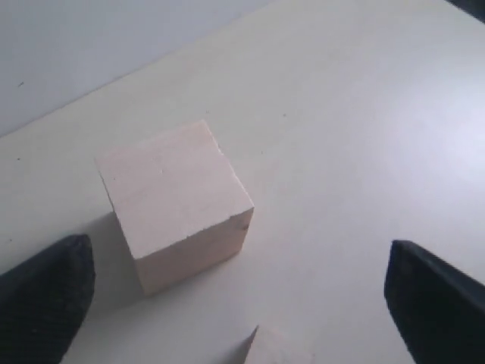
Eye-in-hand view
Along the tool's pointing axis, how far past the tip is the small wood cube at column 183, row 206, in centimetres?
10.5 cm
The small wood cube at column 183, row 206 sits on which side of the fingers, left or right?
left
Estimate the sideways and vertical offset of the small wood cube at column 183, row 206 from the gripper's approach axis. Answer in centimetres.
3.7 cm to the left and 3.2 cm down
